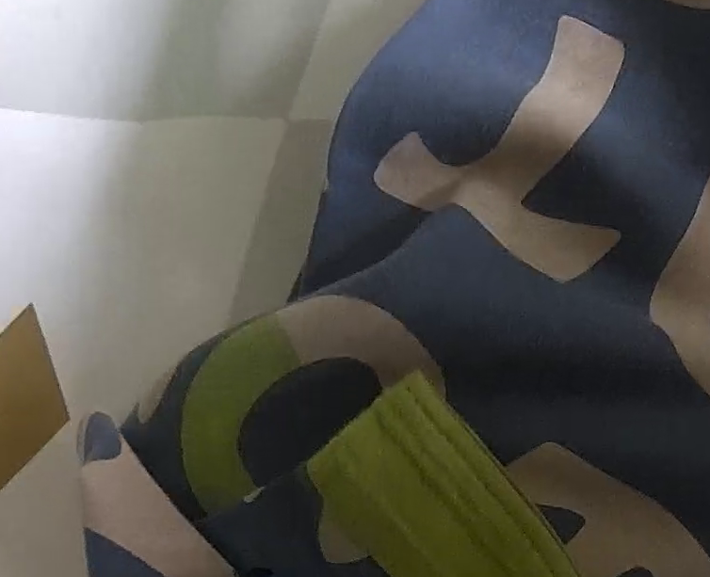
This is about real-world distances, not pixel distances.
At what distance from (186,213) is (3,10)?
5.28 inches

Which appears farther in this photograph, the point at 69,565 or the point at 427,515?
the point at 69,565

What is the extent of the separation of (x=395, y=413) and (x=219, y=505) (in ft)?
0.153

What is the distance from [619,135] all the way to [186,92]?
0.131 metres

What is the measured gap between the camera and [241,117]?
0.639ft

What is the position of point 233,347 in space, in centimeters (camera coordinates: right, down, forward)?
(-2.6, 1.2, 15.1)

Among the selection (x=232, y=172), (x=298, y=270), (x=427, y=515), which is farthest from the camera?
(x=232, y=172)

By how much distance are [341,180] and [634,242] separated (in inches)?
2.52

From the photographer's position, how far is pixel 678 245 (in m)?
0.129

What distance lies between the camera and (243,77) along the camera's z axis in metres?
0.198

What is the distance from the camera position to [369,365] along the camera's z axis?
0.453 ft

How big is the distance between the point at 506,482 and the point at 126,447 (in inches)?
3.28

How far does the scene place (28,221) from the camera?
21.9cm

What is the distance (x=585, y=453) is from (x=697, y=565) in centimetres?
3.2

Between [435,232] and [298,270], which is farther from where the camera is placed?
[298,270]

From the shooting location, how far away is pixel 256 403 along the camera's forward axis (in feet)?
0.482

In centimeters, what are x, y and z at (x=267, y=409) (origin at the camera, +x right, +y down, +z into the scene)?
(-1.9, 2.5, 14.6)

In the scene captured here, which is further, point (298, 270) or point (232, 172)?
point (232, 172)

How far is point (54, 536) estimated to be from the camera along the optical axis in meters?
0.199

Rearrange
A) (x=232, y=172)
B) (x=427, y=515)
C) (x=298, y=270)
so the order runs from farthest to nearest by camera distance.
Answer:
(x=232, y=172)
(x=298, y=270)
(x=427, y=515)

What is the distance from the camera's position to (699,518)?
0.117m

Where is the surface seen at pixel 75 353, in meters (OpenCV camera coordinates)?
(-0.088, 0.017, 0.207)

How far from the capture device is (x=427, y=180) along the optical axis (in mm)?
149
